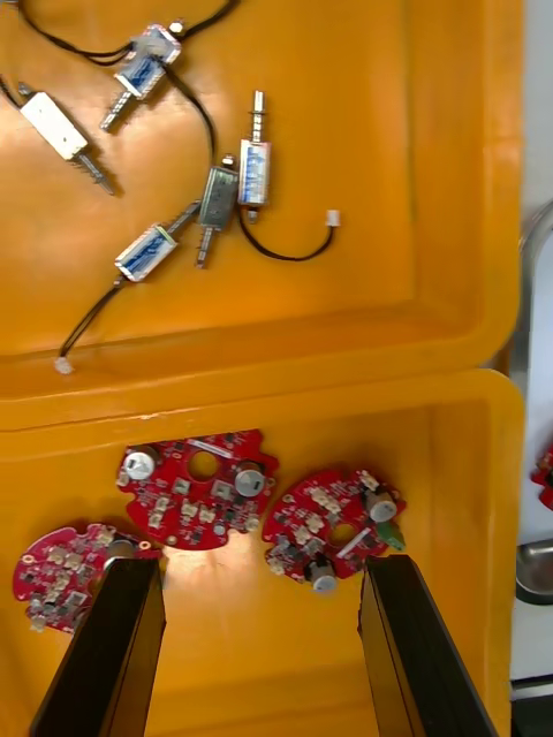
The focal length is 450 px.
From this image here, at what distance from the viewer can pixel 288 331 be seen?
0.24 metres

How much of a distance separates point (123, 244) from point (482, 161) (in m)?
0.17

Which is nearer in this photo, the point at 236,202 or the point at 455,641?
the point at 236,202

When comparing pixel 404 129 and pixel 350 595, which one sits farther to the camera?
pixel 350 595

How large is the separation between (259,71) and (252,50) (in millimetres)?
10

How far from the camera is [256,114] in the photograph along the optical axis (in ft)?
0.72

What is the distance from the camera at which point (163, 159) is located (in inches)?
9.10

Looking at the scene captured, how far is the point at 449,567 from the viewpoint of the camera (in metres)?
0.28

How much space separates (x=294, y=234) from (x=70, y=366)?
13.3 centimetres

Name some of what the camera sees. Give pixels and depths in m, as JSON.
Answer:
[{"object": "yellow bin", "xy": [461, 484], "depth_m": 0.251}]

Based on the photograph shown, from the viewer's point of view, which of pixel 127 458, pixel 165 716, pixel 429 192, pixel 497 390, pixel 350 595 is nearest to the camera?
pixel 497 390

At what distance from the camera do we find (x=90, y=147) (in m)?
0.23

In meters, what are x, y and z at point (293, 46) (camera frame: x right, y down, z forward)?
(0.014, -0.153, 0.220)

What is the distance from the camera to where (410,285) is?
0.839 ft

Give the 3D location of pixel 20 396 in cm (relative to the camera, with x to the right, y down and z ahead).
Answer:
(-10.8, 1.7, 19.7)

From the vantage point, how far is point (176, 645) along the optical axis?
0.32 metres

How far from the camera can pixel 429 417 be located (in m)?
0.28

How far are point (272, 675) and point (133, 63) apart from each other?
0.40 metres
